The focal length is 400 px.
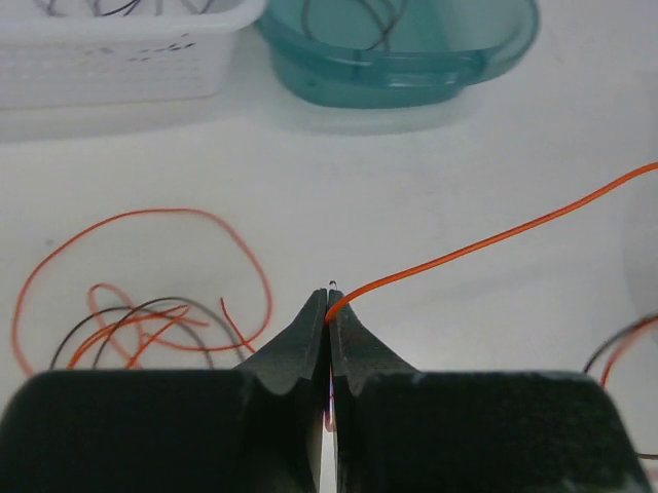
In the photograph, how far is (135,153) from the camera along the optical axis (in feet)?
1.053

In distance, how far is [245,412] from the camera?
0.107ft

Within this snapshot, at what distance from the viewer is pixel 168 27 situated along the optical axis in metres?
0.242

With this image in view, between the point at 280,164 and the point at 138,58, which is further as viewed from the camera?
the point at 280,164

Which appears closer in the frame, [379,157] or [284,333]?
[284,333]

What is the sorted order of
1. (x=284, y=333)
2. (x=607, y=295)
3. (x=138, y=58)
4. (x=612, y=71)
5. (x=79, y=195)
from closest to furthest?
(x=284, y=333), (x=138, y=58), (x=79, y=195), (x=607, y=295), (x=612, y=71)

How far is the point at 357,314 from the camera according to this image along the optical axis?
0.301 metres

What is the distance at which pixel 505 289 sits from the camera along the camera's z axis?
1.079ft

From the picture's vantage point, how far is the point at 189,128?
0.338 m

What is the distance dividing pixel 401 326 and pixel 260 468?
0.891 feet

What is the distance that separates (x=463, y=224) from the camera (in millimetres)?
346

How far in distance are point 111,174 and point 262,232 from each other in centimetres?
12.6

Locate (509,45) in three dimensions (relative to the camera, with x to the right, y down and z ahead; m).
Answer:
(0.144, -0.168, 0.323)

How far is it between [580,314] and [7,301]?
0.427m

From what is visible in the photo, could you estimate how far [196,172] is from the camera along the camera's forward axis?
323mm

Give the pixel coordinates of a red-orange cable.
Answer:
[484, 244]

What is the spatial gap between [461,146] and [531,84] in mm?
131

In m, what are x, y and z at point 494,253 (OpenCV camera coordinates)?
(0.137, 0.000, 0.340)
